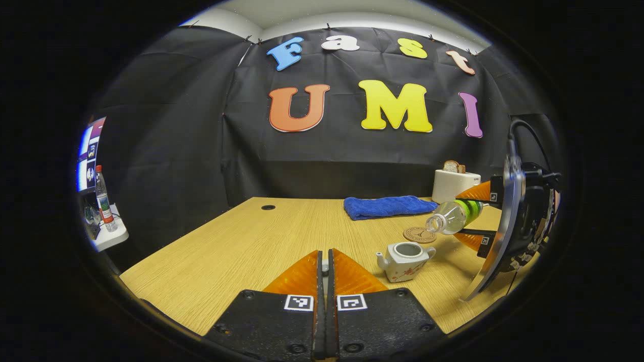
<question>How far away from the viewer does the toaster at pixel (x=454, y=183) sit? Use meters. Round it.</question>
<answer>0.45m</answer>
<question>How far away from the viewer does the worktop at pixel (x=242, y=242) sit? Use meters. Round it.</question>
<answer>0.31m</answer>
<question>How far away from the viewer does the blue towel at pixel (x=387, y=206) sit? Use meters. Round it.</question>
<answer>0.50m</answer>
